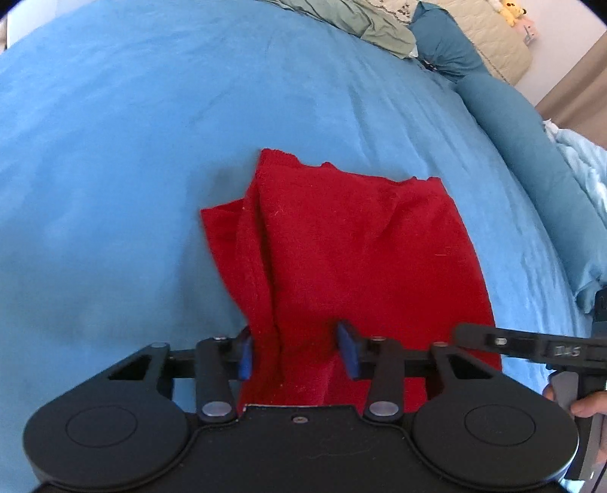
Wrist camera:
Work out how far the surface at <160, 60> is from the camera's viewpoint. I'd say 0.22 metres.
Which sits in front relative to the camera, the surface at <123, 383> or the surface at <356, 181>? It's the surface at <123, 383>.
How far away from the viewer does the surface at <209, 366> sit? It's roughly 0.08 metres from the lens.
From where this photo was taken, how far away is the surface at <485, 374>? About 0.07 metres from the camera.
Can you tell how far the surface at <91, 84> is from the camera? Roughly 0.17 metres.
Find the distance between the surface at <212, 243> and the camera. It's roughly 0.16 metres from the lens.
